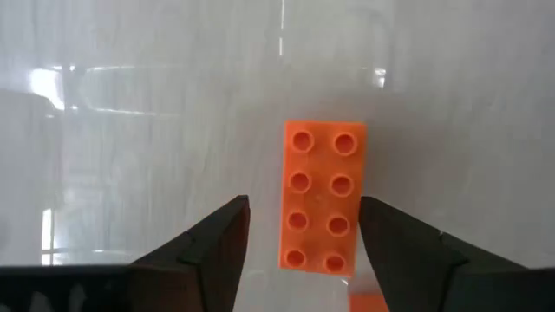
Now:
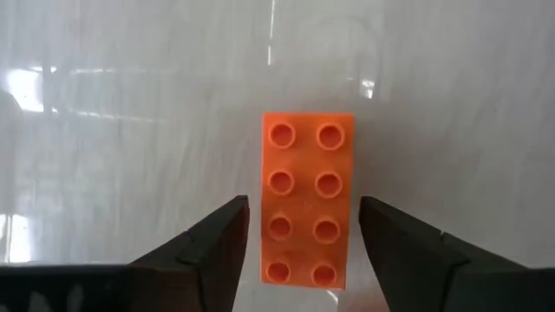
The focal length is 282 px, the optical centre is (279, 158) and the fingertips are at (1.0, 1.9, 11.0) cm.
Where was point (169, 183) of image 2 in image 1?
[194, 178]
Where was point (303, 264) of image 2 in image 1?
[317, 253]
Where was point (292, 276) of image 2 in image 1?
[307, 263]
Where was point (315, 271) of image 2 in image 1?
[327, 260]
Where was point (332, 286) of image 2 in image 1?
[342, 273]
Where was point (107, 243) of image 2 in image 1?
[141, 233]
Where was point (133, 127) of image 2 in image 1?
[155, 124]
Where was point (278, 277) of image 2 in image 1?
[295, 263]
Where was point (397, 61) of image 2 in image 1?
[404, 59]
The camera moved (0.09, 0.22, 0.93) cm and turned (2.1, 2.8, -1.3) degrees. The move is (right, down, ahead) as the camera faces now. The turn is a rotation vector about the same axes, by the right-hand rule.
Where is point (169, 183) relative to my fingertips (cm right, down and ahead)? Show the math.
Match in image 1: (194, 178)
Lens distortion: small
With the camera's turn undone = (194, 178) rotated by (-2.1, -2.8, 1.3) degrees = (178, 187)
Disparity in x = 178 - 169 = 9 px, too small to triangulate
Depth ≈ 12.3 cm
Right of the camera = (x - centre x) * depth / focal length = (169 - 279) * 12.3 / 282 = -4.8 cm
Down from the camera = (y - centre y) * depth / focal length = (183 - 158) * 12.3 / 282 = 1.1 cm
From the fingertips = (right, down, depth) - fingertips = (-4.8, 1.1, 12.3) - (1.0, 1.9, 11.0) = (-5.8, -0.8, 1.3) cm
Is that point where the fingertips would close? no
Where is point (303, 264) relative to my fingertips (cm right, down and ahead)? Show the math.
Match in image 1: (317, 253)
Lens distortion: small
With the camera's turn undone = (317, 253) rotated by (-2.1, -2.8, 1.3) degrees = (301, 265)
Disparity in x = 301 - 303 = -2 px, too small to triangulate
Depth ≈ 9.1 cm
Right of the camera = (x - centre x) * depth / focal length = (303 - 279) * 9.1 / 282 = 0.8 cm
Down from the camera = (y - centre y) * depth / focal length = (264 - 158) * 9.1 / 282 = 3.4 cm
From the fingertips = (right, down, depth) - fingertips = (0.8, 3.4, 9.1) - (1.0, 1.9, 11.0) = (-0.2, 1.5, -1.9) cm
Is that point where the fingertips would close? yes
